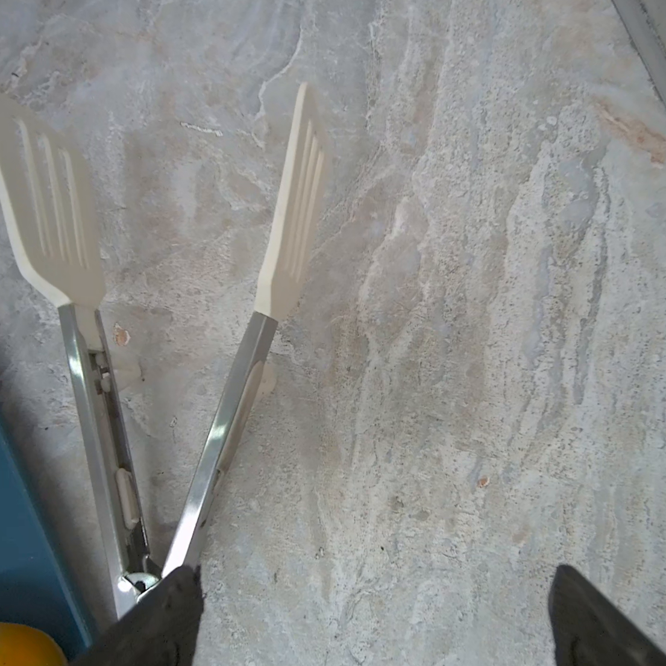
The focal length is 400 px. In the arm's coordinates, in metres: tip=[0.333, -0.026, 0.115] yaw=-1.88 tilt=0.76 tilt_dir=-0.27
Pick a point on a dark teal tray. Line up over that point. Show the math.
Dark teal tray: pixel (5, 580)
Going straight down, the gripper lands at: (366, 540)
Error right in the picture ≈ -0.165 m
Error up in the picture ≈ -0.015 m
Picture right, in the arm's axes = (cos(yaw), sin(yaw)) = (cos(-1.88), sin(-1.88)) = (-0.304, -0.953)
Picture up, in the arm's axes = (-sin(yaw), cos(yaw)) = (0.953, -0.304)
Move = error right * picture right + error up * picture up = -0.165 * (-0.304, -0.953) + (-0.015) * (0.953, -0.304) = (0.036, 0.162) m
Target = tip + move = (0.333, -0.026) + (0.036, 0.162) = (0.369, 0.136) m
Length of the move = sqrt(0.036^2 + 0.162^2) = 0.166 m
Lined up already (within 0.02 m)? 0.166 >= 0.02, so no
